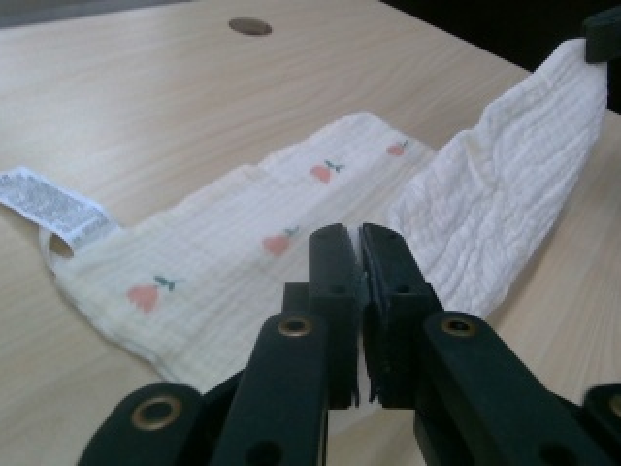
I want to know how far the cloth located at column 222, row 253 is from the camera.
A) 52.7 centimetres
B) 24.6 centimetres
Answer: B
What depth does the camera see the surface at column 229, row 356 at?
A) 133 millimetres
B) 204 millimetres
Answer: B
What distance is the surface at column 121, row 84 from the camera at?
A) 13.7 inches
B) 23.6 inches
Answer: A
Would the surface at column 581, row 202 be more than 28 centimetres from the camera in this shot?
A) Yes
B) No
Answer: A
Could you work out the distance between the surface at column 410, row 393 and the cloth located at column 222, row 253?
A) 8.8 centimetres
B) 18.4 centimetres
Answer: B
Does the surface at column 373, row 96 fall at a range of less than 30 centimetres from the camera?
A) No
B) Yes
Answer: A
